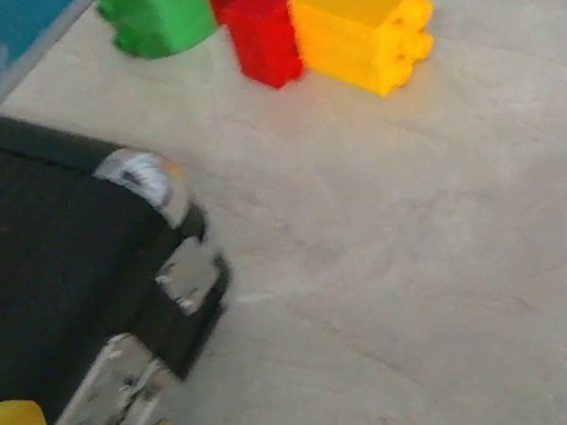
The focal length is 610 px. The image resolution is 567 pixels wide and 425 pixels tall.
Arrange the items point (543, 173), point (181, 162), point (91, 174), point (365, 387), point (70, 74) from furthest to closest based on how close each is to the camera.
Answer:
point (70, 74) → point (181, 162) → point (543, 173) → point (365, 387) → point (91, 174)

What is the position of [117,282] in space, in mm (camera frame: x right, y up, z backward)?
(-33, -14, -127)

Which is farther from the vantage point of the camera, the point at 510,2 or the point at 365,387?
the point at 510,2

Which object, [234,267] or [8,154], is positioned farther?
[234,267]

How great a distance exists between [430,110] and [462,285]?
7.2 cm

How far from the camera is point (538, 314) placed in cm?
16.3

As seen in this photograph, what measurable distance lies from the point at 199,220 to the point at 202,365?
49 mm

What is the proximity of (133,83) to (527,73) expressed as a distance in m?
0.157

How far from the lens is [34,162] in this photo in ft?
0.458

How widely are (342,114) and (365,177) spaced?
0.102ft

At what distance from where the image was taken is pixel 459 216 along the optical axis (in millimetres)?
187

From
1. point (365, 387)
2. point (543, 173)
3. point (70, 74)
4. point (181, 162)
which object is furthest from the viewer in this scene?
point (70, 74)

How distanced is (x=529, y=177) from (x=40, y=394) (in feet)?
0.497

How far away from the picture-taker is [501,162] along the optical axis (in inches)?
7.70

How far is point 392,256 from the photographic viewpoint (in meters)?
0.184

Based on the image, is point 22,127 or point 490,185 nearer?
point 22,127

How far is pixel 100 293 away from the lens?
4.91 inches

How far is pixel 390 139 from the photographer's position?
0.692 feet

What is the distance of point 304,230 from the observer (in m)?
0.196

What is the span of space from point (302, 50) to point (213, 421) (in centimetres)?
13.8

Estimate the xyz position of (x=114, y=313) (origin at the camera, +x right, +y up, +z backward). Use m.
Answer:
(-0.034, -0.021, -0.127)

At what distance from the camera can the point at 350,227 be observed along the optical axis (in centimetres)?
19.3

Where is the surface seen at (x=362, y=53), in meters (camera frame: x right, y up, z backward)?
(0.028, 0.057, -0.212)
